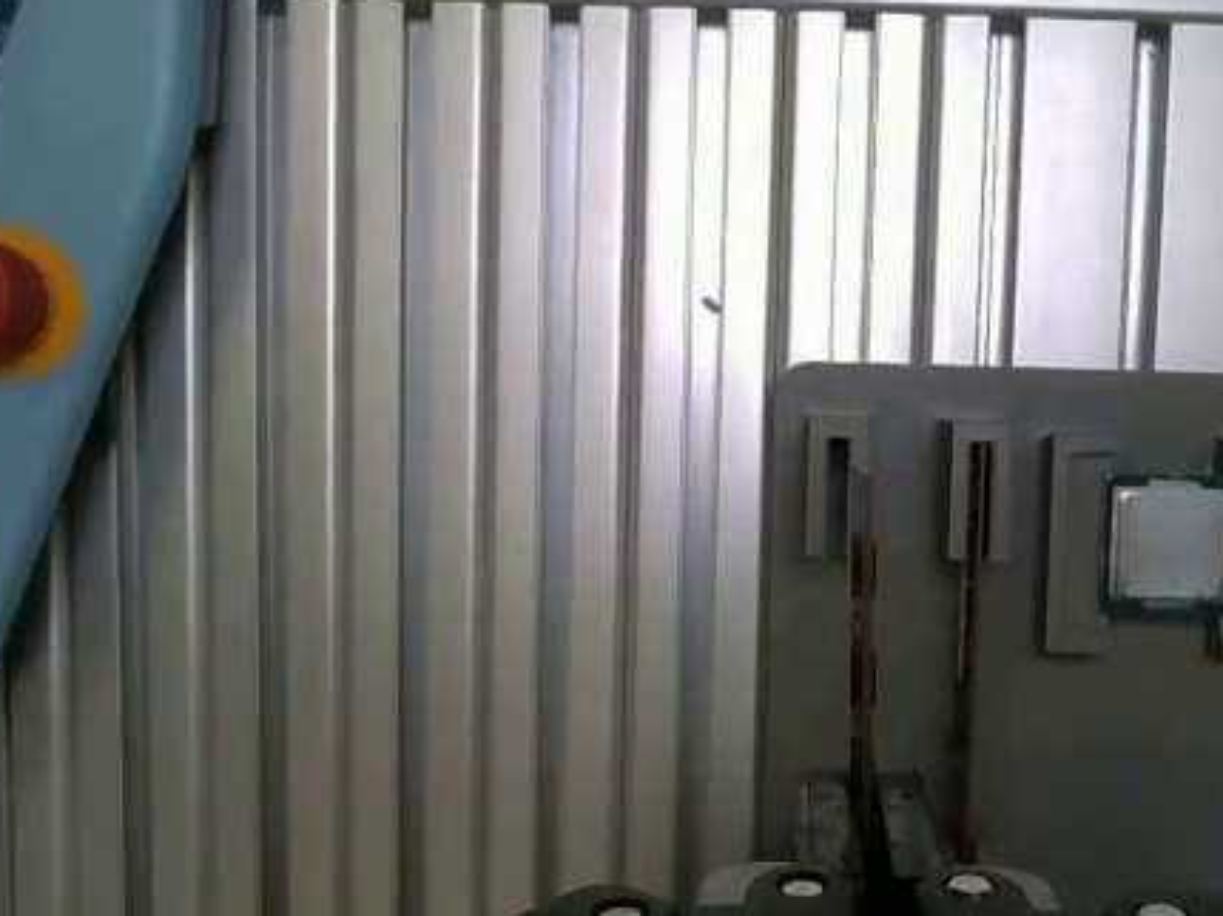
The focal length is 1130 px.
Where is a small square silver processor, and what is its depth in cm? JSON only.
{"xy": [1170, 522], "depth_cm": 29.3}
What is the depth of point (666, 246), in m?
0.31
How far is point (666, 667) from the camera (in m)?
0.32
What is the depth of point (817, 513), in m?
0.29
